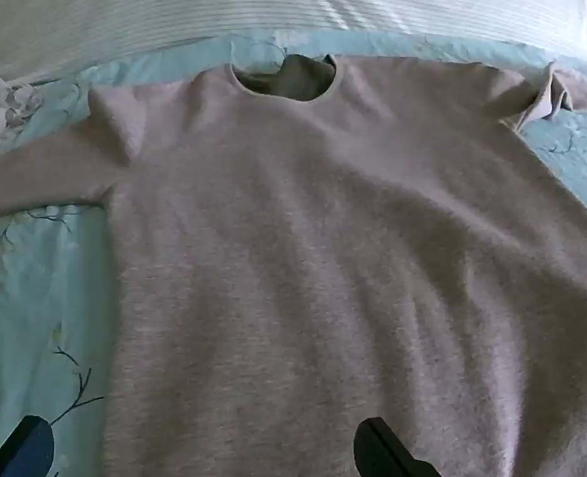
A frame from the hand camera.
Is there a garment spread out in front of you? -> Yes, a long-sleeved top is spread out in front of you.
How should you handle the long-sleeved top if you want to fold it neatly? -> Pinch the fabric gently at the edges, straighten the bunched sleeve first, and fold slowly so that it doesn't wrinkle or drag the bedding along.
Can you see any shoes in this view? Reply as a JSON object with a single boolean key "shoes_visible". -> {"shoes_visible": false}
does pixel (493, 250) exceed 200mm in distance from the camera -> yes
does the camera sit more than 120mm from the pink sweater at (336, 297) -> yes
Could you estimate how far pixel (150, 339) is from the camera? -> 258mm
